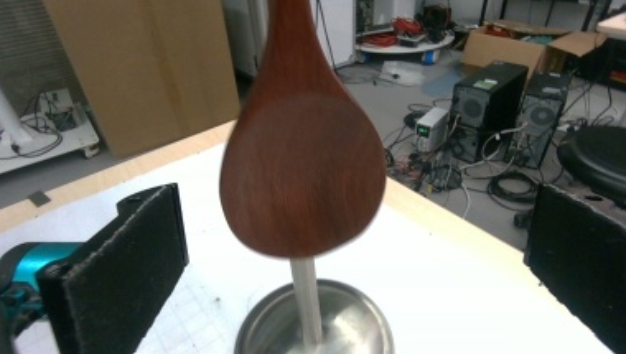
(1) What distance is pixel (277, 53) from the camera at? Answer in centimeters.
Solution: Depth: 12.2 cm.
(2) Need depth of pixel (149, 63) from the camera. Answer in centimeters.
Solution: 178.1 cm from the camera.
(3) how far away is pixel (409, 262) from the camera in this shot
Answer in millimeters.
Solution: About 406 mm.
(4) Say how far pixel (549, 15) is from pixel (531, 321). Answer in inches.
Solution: 128.6 in or so.
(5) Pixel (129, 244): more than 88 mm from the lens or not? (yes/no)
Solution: no
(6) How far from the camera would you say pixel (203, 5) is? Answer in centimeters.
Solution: Close to 178.8 cm.
